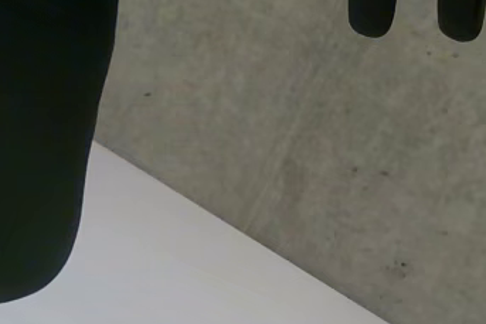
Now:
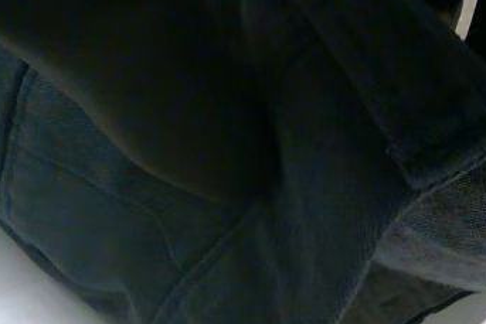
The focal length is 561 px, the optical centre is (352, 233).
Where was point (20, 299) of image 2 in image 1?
out of view
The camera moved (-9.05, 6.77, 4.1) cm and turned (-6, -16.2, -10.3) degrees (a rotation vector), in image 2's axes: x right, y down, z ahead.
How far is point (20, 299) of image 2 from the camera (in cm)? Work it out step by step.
Match in image 1: out of view, so can't triangulate
Estimated depth ≈ 20.3 cm
